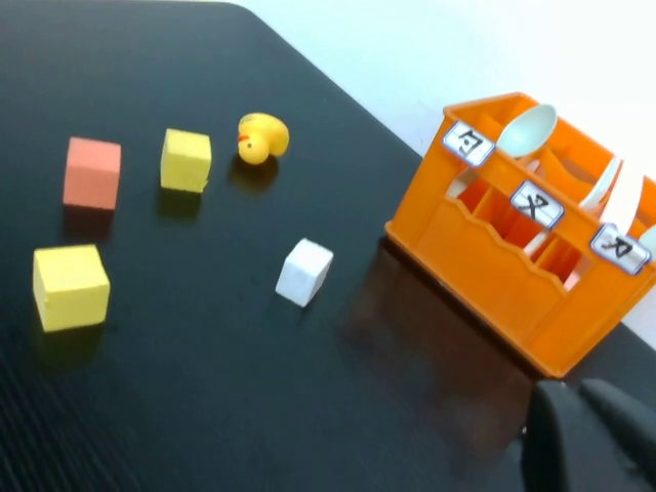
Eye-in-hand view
Between the spot at (568,415) and the spot at (610,214), the one closer to the camera is the spot at (568,415).
Relative to the camera, the spot at (387,172) sits at a depth of six hundred fifty-four millimetres.
The camera depth at the spot at (101,38) is six hundred thirty-nine millimetres.
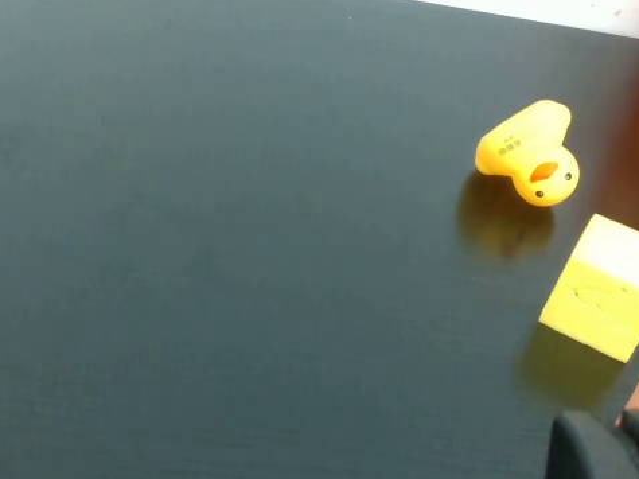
Between the spot at (336,152) and the spot at (271,263), the one closer to the camera is the spot at (271,263).
Relative to the camera, the spot at (207,446) sits at a depth of two hundred sixty millimetres.
The camera depth at the spot at (366,415) is two hundred eighty-two millimetres.
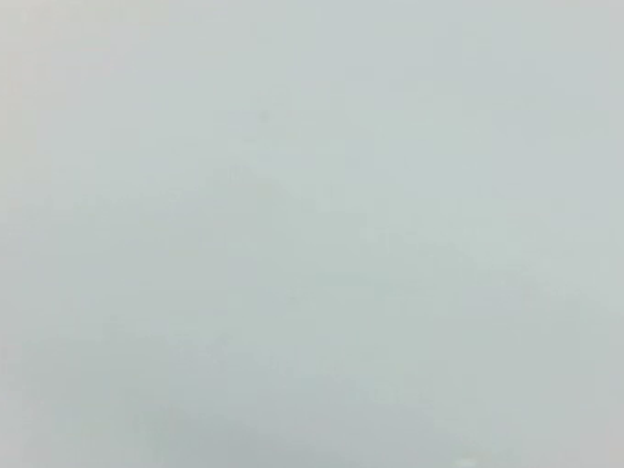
Between the spot at (10,298) and the spot at (579,153), the one closer to the camera is the spot at (579,153).
Relative to the camera, the spot at (248,133) sits at a depth of two hundred eighty-seven millimetres.
The camera depth at the spot at (133,366) is three hundred thirty-six millimetres.
